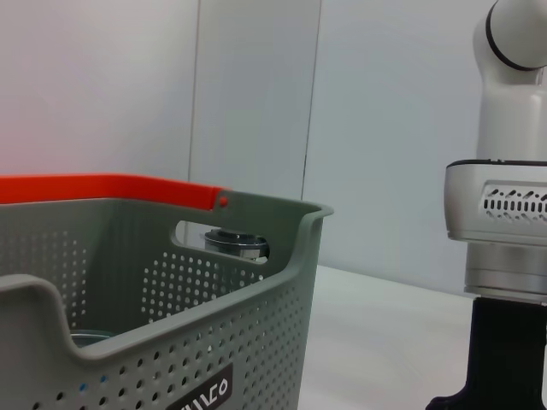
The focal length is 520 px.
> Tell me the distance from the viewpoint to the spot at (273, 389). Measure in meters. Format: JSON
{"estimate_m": 0.365}
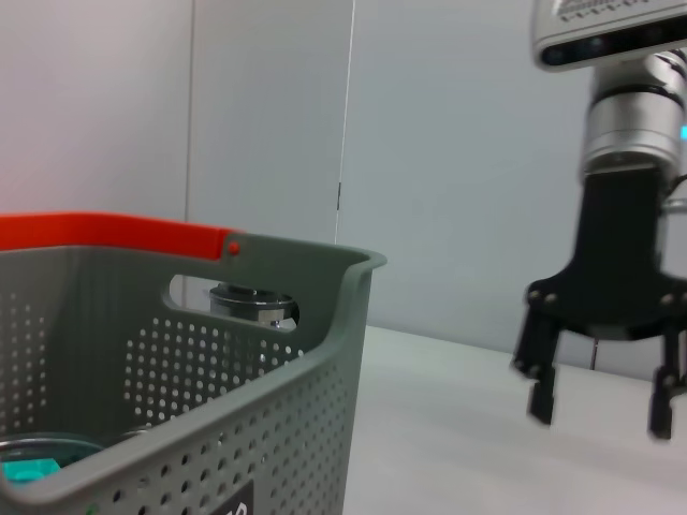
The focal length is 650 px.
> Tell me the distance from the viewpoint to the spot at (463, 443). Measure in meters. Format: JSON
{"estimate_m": 0.602}
